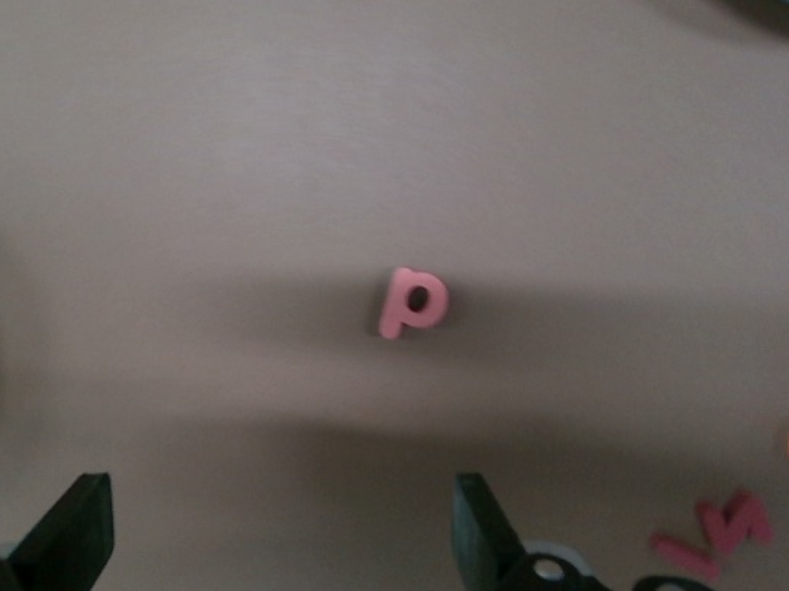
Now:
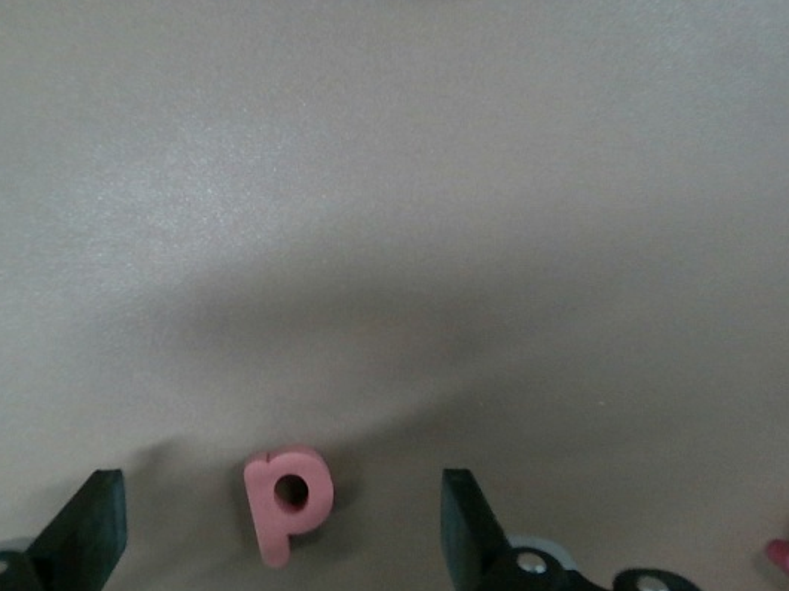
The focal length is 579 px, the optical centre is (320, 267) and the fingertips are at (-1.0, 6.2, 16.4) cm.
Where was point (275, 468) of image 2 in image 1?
[414, 278]
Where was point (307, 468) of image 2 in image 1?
[435, 288]
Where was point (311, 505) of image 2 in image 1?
[429, 311]
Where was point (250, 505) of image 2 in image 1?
[388, 292]
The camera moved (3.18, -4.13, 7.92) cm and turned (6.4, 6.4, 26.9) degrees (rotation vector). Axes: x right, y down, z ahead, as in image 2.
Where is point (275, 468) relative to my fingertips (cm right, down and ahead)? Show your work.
Same point in image 1: (414, 278)
Lens distortion: small
Corrected for the turn = (414, 278) rotated by (-6.4, -6.4, -26.9) degrees = (361, 312)
Parallax in y = 312 - 468 = -156 px
Pixels from centre = 312 - 267 = 45 px
Depth = (focal length × move down - pixels from centre × move ahead) / parallax = (579 × (-4.13) - 45 × 7.92) / (-156) = (-2391.27 - 356.4) / (-156) = -2747.67 / (-156) = 17.6 cm
Right of the camera = (x - centre x) × depth / focal length = (275 - 320) × 17.6 / 579 = -1.4 cm
Down from the camera = (y - centre y) × depth / focal length = (468 - 267) × 17.6 / 579 = 6.1 cm
Offset = (right, down, depth) - fingertips = (-1.4, 6.1, 17.6) - (-1.0, 6.2, 16.4) = (-0.4, -0.1, 1.2) cm
Between the fingers? maybe
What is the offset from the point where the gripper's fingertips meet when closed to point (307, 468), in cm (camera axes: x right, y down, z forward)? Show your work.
Same point in image 1: (435, 288)
Lens distortion: small
Corrected for the turn = (435, 288) rotated by (-6.4, -6.4, -26.9) degrees = (384, 311)
Parallax in y = 311 - 468 = -157 px
Pixels from centre = 311 - 267 = 44 px
Depth = (focal length × move down - pixels from centre × move ahead) / parallax = (579 × (-4.13) - 44 × 7.92) / (-157) = (-2391.27 - 348.48) / (-157) = -2739.75 / (-157) = 17.5 cm
Right of the camera = (x - centre x) × depth / focal length = (307 - 320) × 17.5 / 579 = -0.4 cm
Down from the camera = (y - centre y) × depth / focal length = (468 - 267) × 17.5 / 579 = 6.1 cm
Offset = (right, down, depth) - fingertips = (-0.4, 6.1, 17.5) - (-1.0, 6.2, 16.4) = (0.6, -0.1, 1.1) cm
Between the fingers? maybe
